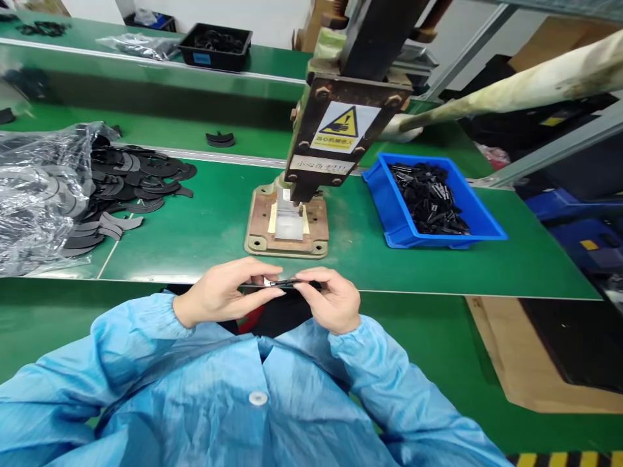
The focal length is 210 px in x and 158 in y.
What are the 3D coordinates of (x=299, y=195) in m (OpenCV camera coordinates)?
(-0.021, -0.079, 0.321)

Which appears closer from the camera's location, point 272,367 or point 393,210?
point 272,367

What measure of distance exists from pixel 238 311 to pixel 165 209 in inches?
12.94

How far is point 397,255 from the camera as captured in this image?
0.52 metres

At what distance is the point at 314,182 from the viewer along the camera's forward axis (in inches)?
11.22

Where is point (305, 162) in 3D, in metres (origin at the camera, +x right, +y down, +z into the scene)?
(-0.009, -0.111, 0.242)

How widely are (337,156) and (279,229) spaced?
0.20 metres

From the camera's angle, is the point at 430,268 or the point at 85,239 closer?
the point at 85,239

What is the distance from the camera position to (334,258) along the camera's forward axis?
45.5 centimetres

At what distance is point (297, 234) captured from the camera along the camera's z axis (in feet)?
1.24

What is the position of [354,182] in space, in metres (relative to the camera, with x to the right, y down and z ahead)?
(0.114, -0.190, 0.605)

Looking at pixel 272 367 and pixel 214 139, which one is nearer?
pixel 272 367

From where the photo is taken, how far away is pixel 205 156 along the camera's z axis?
0.50m

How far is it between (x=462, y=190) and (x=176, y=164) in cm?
72.9

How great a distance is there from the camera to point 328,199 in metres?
0.53

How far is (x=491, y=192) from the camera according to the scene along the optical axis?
848 mm

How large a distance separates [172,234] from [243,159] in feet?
1.07

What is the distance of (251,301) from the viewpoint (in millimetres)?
254

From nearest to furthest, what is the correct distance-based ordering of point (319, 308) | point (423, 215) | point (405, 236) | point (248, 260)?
point (248, 260) < point (319, 308) < point (405, 236) < point (423, 215)

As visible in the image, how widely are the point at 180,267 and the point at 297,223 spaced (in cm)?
23.7

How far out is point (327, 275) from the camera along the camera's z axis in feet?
0.96

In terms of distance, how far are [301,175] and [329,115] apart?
0.310 feet

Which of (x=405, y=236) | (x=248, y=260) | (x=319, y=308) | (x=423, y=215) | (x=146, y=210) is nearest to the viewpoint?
(x=248, y=260)
